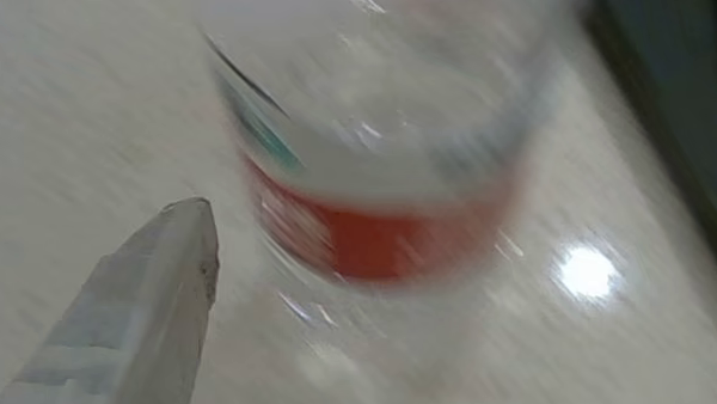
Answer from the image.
The range from the camera to pixel column 46, row 53 is 297 mm.
From the viewpoint of this photo, pixel column 679, row 219 is 243 mm away.
Looking through the camera, pixel column 472, row 151 is about 137 mm away.
Between pixel column 6, row 8 and pixel column 408, row 397, the nearer to the camera turns out to be pixel column 408, row 397.
Looking through the camera, pixel column 201, row 130 is about 274 mm away.
From the viewpoint of this photo, pixel column 20, row 263 is 249 mm away.
Straight-line distance, pixel column 408, row 397 to pixel column 679, row 219: 106 mm.
